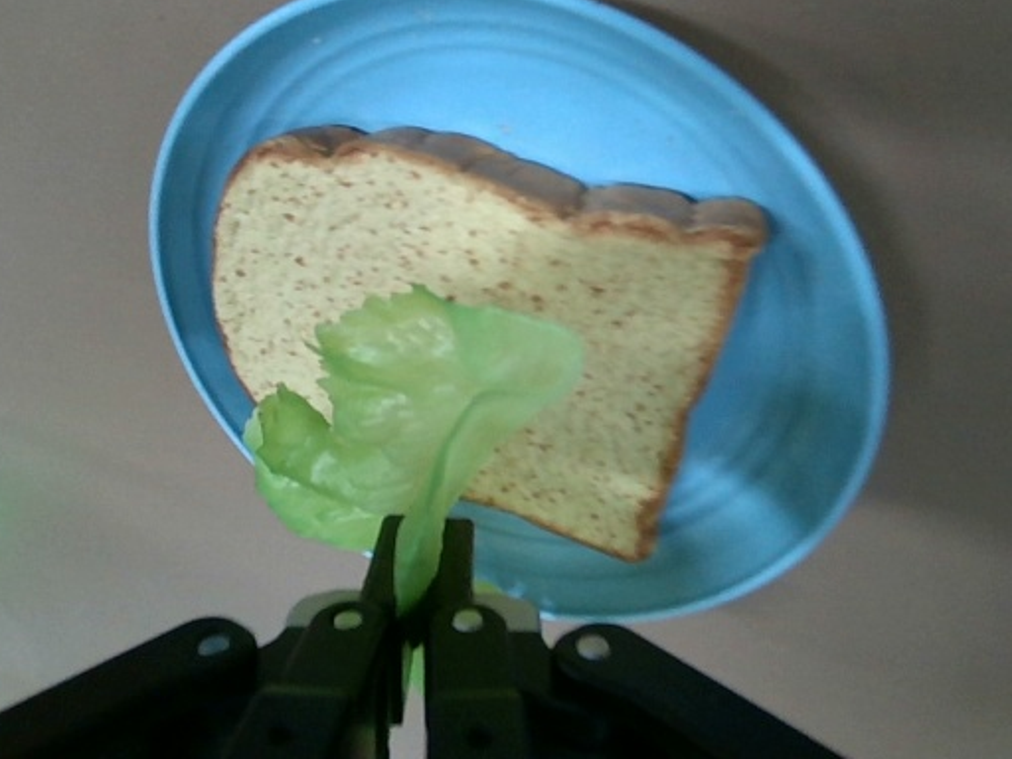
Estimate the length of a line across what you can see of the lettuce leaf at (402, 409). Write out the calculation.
Physical size ≈ 3.7 cm
Endpoints: (317, 347), (480, 466)
Size in the image = sqrt((480 - 317)^2 + (466 - 347)^2) = 202 px
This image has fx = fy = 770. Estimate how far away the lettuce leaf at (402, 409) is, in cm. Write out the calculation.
Depth = focal length * physical size / size in the image = 770 * 3.7 / 202 = 14.1 cm
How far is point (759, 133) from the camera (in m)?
0.148
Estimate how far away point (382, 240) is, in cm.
19.1
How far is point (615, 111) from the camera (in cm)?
16.7
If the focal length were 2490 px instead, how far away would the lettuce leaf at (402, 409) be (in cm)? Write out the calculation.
Depth = focal length * physical size / size in the image = 2490 * 3.7 / 202 = 45.6 cm
